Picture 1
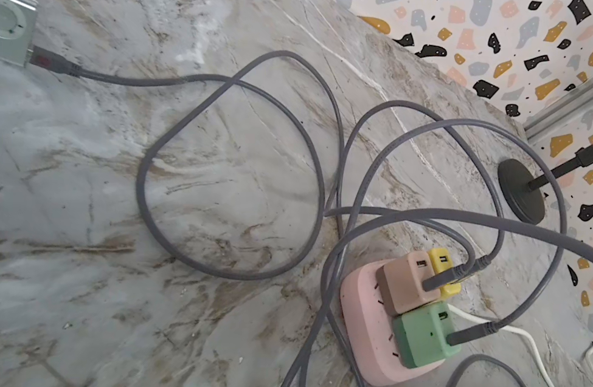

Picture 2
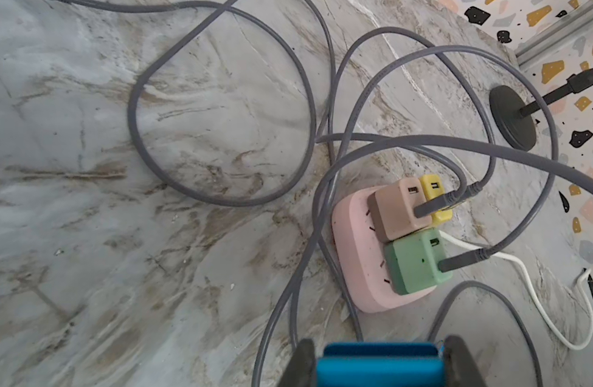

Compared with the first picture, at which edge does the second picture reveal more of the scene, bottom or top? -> bottom
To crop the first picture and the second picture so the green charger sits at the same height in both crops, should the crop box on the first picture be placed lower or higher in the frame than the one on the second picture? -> lower
